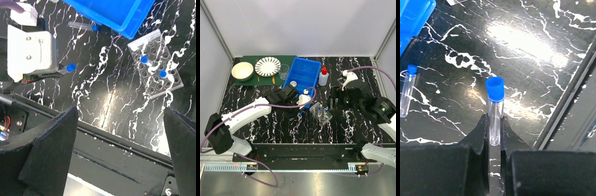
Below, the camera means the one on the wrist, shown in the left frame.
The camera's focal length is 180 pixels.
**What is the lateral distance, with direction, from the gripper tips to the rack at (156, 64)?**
Roughly 8.0 cm right for the rack at (156, 64).

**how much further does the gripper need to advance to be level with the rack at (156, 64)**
It's 22.7 cm.

